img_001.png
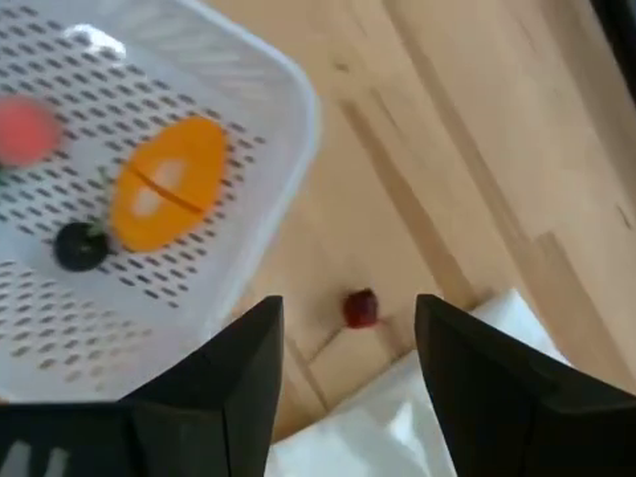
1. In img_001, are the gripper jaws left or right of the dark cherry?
Right
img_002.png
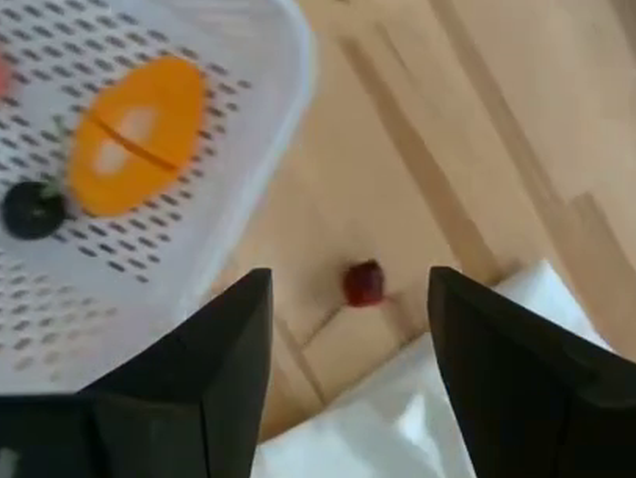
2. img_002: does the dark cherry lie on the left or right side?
Left
